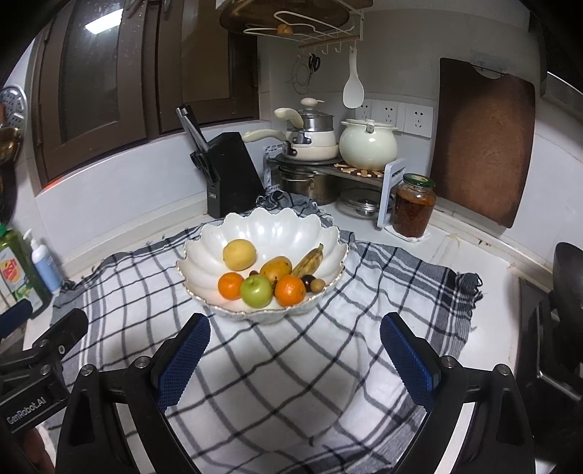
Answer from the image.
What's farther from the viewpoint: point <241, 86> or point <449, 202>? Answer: point <241, 86>
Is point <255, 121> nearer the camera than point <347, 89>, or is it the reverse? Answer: point <347, 89>
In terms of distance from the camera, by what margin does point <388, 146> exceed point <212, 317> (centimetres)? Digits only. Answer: 15.7
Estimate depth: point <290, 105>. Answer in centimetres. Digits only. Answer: 67.5
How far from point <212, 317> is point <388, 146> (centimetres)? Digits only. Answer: 53.8
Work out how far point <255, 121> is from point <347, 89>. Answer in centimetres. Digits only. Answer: 33.5
